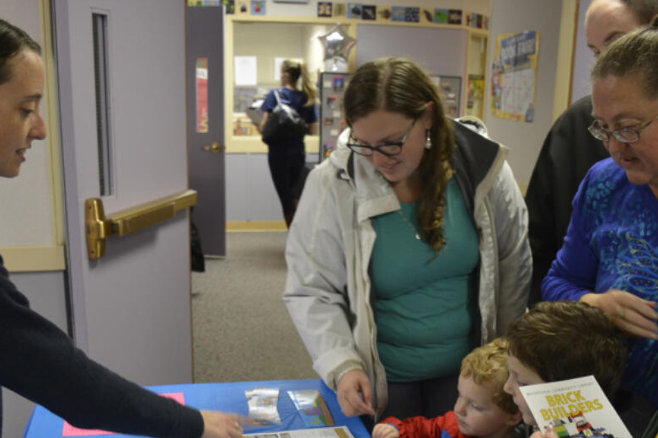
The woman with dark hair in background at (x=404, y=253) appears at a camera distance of 211.2 centimetres.
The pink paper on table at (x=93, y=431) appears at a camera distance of 203.5 centimetres.
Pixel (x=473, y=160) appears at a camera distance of 214.5 centimetres.
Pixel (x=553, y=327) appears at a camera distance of 171.7 centimetres.
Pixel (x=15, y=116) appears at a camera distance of 152.5 centimetres.
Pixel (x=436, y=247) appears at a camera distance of 210.5 centimetres.
